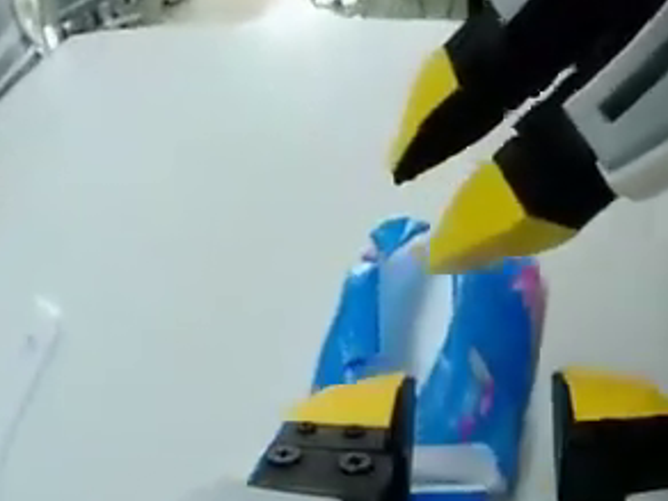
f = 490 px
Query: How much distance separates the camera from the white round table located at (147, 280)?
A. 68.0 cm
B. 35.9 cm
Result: B
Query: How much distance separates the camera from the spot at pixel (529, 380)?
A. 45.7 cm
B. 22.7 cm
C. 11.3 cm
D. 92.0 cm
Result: B
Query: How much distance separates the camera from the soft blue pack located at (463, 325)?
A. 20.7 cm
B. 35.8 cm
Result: A
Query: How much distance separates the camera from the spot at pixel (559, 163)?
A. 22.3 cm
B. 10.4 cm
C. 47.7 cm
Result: B
